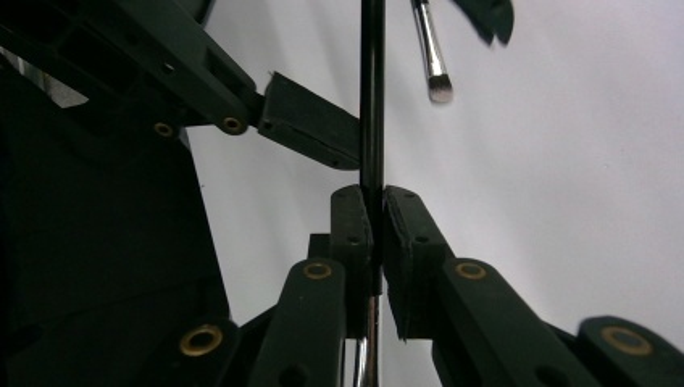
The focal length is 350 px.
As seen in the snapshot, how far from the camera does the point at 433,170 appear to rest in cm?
17.4

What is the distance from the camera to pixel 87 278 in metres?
0.225

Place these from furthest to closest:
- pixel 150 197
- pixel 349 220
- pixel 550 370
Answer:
pixel 150 197 → pixel 349 220 → pixel 550 370

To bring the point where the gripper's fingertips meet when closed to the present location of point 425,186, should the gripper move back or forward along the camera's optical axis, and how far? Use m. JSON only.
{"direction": "forward", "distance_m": 0.062}

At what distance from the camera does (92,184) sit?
24.7 cm

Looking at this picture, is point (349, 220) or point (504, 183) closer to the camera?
point (349, 220)

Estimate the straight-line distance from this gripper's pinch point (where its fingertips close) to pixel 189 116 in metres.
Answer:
0.066

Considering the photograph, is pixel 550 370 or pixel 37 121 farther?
pixel 37 121

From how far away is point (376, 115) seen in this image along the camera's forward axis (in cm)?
8.6

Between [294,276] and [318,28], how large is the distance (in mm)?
173

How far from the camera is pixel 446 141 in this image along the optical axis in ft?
0.574

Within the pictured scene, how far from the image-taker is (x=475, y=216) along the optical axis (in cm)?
16.7

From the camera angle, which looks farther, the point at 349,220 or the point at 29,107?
the point at 29,107

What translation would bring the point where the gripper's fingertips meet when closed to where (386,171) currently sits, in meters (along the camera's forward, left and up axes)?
(0.068, -0.014, 0.018)

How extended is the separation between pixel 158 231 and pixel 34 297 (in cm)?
7.8

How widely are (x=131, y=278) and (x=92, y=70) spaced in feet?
0.619

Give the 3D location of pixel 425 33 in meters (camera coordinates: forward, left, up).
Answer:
(0.184, -0.044, 0.084)

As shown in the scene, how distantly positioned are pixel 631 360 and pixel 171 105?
0.123m

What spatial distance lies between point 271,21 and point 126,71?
0.423 ft

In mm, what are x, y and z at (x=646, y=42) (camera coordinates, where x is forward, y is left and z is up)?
(161, -140, 69)

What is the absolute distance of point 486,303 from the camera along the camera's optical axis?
60 millimetres

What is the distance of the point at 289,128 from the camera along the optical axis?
0.112 meters

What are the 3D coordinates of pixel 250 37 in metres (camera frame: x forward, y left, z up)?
(0.211, 0.054, 0.094)

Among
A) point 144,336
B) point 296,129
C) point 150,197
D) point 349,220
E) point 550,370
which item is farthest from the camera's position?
point 150,197

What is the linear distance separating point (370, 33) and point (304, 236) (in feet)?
0.395

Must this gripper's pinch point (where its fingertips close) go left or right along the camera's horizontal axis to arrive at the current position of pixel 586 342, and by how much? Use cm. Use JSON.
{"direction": "right", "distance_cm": 3.0}

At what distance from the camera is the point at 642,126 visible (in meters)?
0.156
